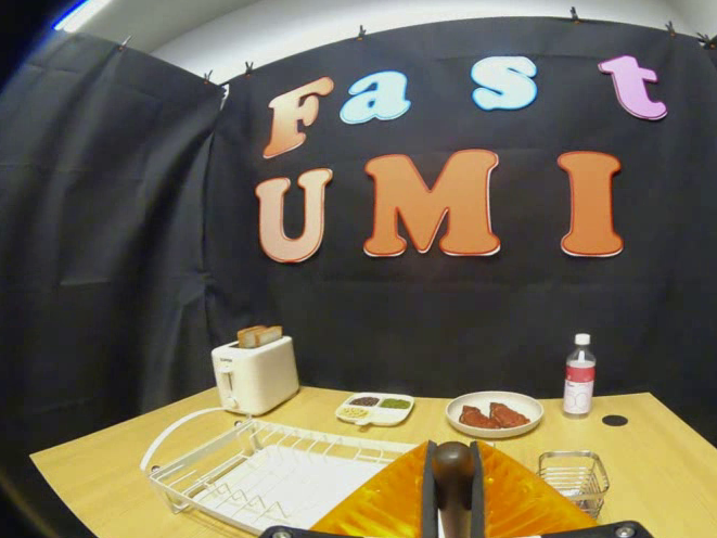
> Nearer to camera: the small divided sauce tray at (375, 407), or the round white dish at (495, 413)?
the round white dish
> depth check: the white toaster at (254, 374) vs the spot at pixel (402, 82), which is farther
the spot at pixel (402, 82)
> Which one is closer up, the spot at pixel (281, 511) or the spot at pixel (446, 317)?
the spot at pixel (281, 511)
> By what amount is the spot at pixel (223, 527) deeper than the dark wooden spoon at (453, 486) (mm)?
about 195 millimeters
